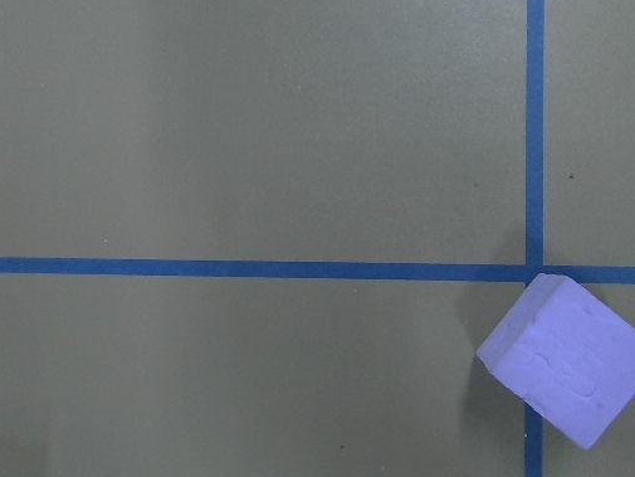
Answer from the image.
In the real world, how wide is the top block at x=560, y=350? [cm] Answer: 7.2 cm
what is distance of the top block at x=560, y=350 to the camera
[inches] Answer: 11.0 in
